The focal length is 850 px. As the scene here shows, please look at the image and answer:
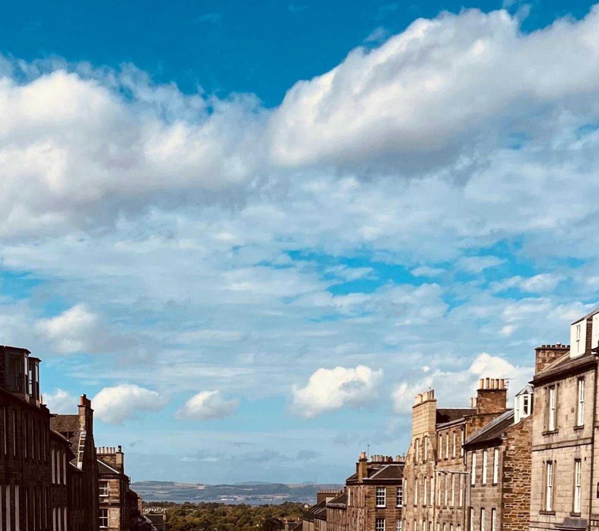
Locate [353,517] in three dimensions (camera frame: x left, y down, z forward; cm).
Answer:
(-479, 2232, 7375)

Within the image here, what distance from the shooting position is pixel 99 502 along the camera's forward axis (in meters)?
73.5

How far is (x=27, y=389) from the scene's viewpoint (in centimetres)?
4499

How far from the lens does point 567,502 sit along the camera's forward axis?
128 ft

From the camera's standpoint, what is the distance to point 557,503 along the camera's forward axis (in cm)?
4034

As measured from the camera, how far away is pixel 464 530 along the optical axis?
48483mm

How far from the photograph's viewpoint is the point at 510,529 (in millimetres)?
44387

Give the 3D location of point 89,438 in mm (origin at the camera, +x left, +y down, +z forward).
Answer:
(15563, 12804, 61058)

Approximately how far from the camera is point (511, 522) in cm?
4446

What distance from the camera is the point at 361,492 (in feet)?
232

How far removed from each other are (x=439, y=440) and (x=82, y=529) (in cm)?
2581

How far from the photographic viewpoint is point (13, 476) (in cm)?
3947

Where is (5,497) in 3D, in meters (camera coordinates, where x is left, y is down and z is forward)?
(13.75, 10.85, 38.12)

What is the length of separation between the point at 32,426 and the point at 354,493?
3678 centimetres

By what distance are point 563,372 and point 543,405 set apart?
3.47 meters

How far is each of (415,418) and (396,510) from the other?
1197 centimetres

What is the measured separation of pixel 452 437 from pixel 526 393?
31.6 feet
